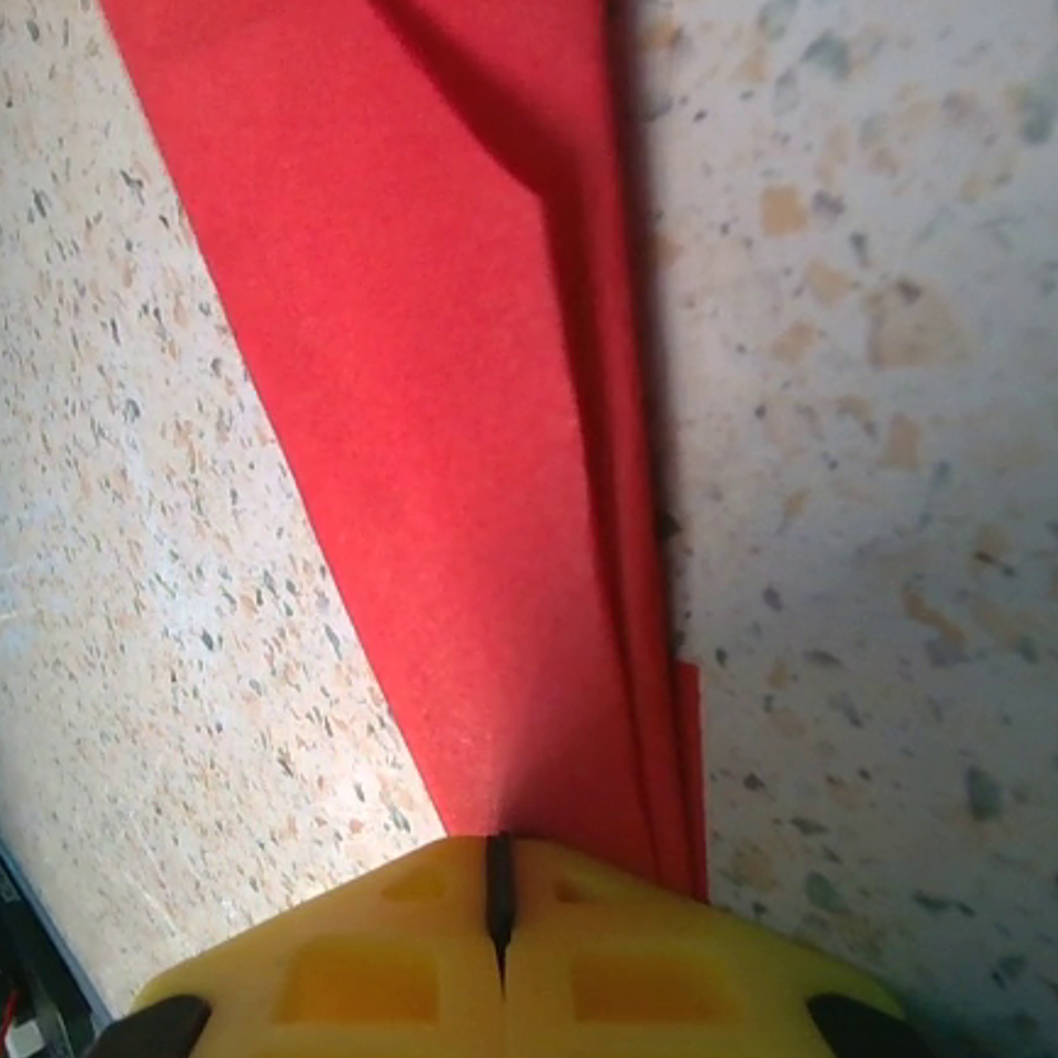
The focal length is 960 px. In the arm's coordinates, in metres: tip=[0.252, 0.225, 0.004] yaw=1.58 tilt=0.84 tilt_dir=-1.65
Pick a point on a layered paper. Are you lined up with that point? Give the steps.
Layered paper: pixel (421, 309)
Going straight down, the gripper lands at: (530, 878)
Gap right in the picture ≈ -0.007 m
Gap up in the picture ≈ 0.055 m
Picture right, in the arm's axes = (cos(yaw), sin(yaw)) = (cos(1.58), sin(1.58)) = (-0.009, 1.000)
Picture up, in the arm's axes = (-sin(yaw), cos(yaw)) = (-1.000, -0.009)
Move = gap right × picture right + gap up × picture up = -0.007 × (-0.009, 1.000) + 0.055 × (-1.000, -0.009) = (-0.055, -0.007) m
New position = tip + move = (0.252, 0.225) + (-0.055, -0.007) = (0.197, 0.218) m
Length of the move = √((-0.055)² + (-0.007)²) = 0.055 m
Lined up (within 0.02 m)? 0.055 ≥ 0.02, so no
